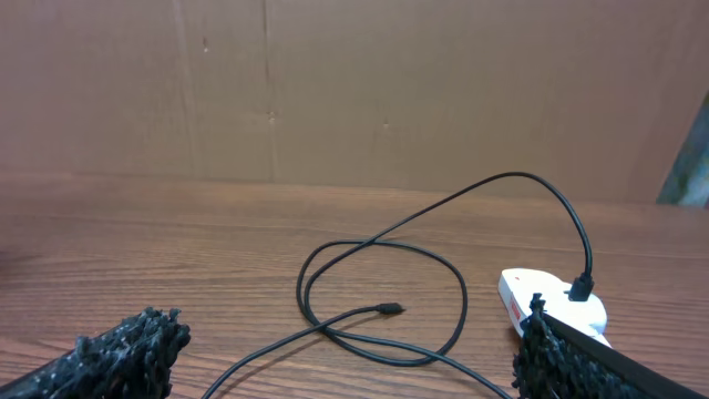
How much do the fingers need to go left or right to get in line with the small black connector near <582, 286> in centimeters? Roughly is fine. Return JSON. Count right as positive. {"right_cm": 19}
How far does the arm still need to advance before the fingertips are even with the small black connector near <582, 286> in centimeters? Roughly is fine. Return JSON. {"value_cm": 16}
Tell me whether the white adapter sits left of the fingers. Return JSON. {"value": false}
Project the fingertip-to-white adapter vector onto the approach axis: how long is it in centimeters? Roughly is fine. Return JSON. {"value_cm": 22}
